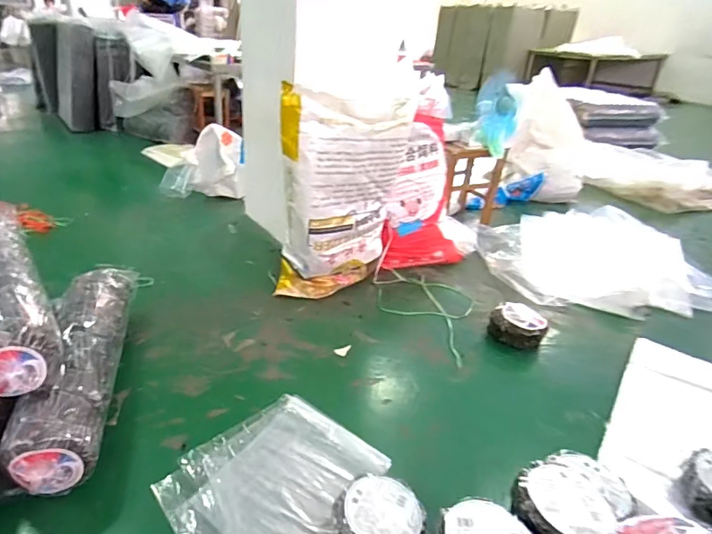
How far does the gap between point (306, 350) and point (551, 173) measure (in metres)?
1.84

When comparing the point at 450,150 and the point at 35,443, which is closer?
the point at 35,443

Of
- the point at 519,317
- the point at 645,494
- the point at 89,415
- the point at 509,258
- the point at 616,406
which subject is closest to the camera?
the point at 89,415

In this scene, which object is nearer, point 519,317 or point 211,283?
point 519,317

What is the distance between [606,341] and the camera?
1650 mm

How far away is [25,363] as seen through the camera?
0.88 m

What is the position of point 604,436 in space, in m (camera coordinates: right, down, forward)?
(0.659, 0.455, 1.300)

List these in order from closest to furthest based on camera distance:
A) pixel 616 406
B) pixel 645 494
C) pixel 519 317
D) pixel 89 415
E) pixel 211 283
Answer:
pixel 89 415 → pixel 645 494 → pixel 616 406 → pixel 519 317 → pixel 211 283

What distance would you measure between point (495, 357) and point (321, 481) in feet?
2.31

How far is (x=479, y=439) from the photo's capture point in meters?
1.28

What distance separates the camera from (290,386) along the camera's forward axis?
4.362 ft

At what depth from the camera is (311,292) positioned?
5.561 feet

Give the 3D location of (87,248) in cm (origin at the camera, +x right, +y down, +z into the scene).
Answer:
(-121.6, -8.6, 195.2)

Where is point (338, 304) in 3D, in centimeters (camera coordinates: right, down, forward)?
(-7.1, 14.1, 170.7)

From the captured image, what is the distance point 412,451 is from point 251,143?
1576 mm

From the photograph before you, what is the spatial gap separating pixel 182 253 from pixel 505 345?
1.39 meters

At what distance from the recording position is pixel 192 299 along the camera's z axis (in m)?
1.64

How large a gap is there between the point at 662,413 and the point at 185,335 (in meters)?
1.44

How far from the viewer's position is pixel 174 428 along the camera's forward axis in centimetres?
112.7

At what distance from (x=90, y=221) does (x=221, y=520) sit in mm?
1825

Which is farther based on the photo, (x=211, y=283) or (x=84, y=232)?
(x=84, y=232)

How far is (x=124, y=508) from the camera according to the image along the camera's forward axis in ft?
3.08

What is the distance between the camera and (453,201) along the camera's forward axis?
2384 mm
